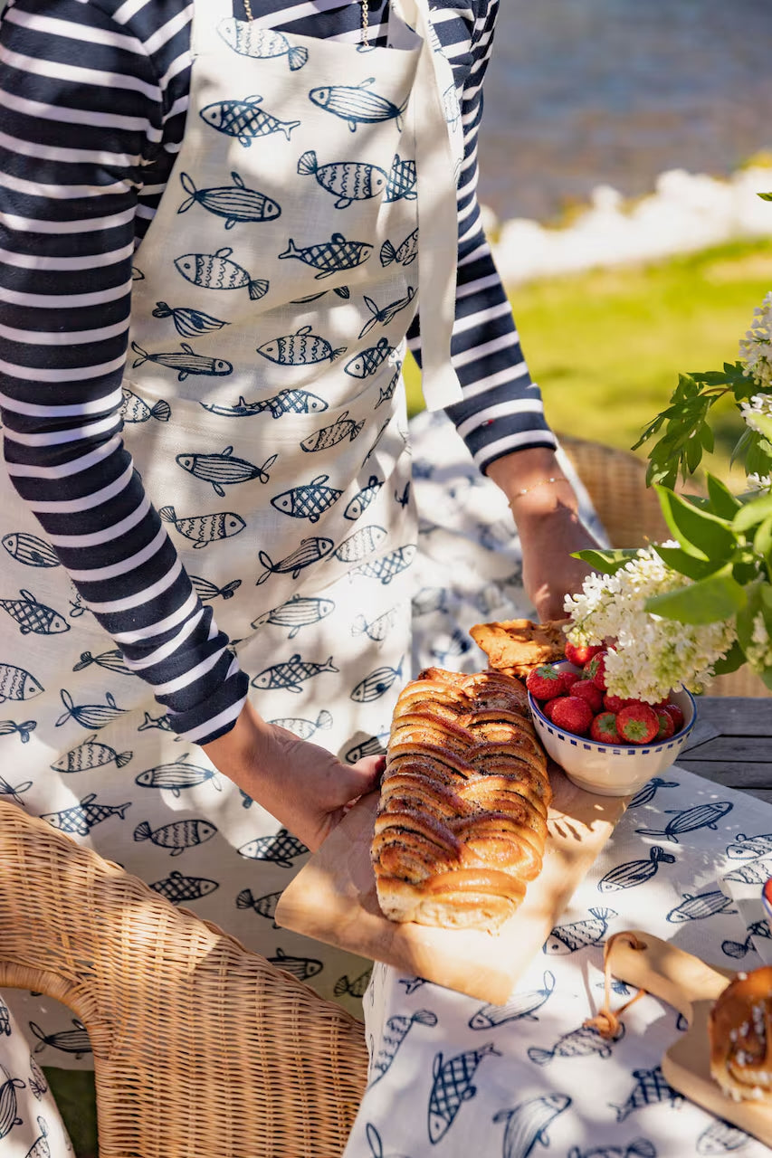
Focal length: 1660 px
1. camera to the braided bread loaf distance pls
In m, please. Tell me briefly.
About 1.42 m from the camera.
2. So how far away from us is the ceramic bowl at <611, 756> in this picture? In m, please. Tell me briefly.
It's roughly 1.44 m from the lens.
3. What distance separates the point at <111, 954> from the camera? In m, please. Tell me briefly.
Estimated at 1.65 m.
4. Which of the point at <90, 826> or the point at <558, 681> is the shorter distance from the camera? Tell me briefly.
The point at <558, 681>, by the look of it.
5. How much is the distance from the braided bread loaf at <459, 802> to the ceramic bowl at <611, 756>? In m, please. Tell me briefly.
My estimate is 0.14 m.
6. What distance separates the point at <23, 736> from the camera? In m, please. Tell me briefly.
It's 1.75 m away.
